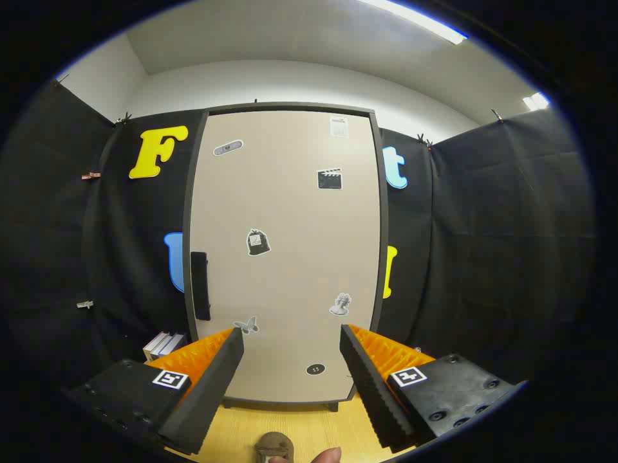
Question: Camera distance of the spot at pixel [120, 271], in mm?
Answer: 677 millimeters

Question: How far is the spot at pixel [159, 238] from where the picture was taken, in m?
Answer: 0.749 meters

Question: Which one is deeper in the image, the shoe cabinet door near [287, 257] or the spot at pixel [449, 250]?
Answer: the spot at pixel [449, 250]

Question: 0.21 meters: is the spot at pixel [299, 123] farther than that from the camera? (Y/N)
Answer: Y

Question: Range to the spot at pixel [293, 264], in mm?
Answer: 369 millimeters

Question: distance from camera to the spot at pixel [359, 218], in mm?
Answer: 387 millimeters

